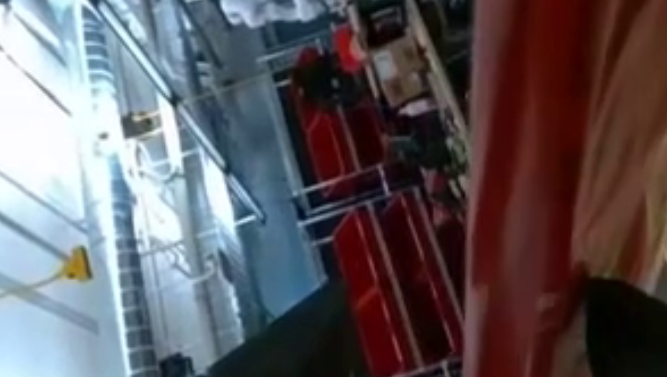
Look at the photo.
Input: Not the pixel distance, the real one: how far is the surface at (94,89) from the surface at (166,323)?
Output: 161.2cm
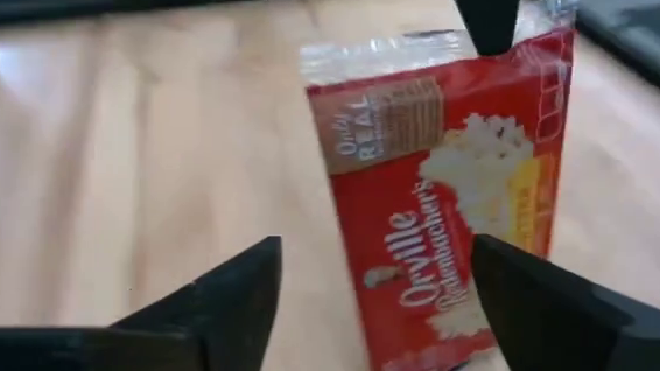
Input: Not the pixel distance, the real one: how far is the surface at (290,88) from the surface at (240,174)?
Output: 11.5cm
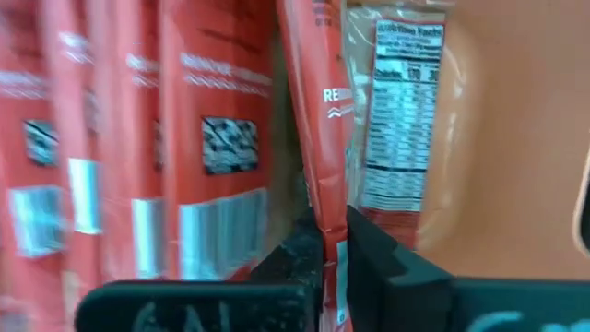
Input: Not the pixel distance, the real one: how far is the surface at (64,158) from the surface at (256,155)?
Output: 6.9cm
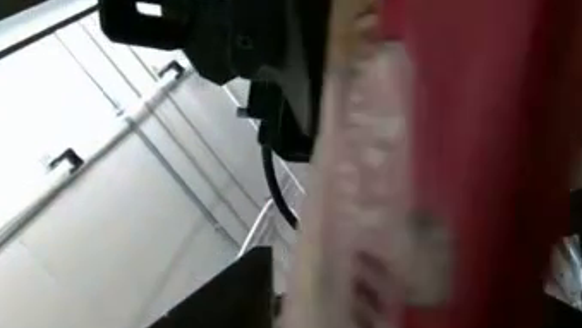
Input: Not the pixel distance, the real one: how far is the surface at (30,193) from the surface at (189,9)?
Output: 228.1cm
